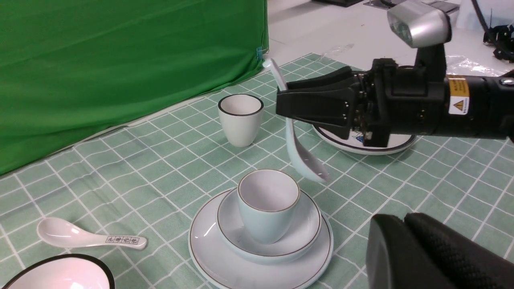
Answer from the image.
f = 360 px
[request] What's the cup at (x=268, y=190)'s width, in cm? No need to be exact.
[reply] 7 centimeters.
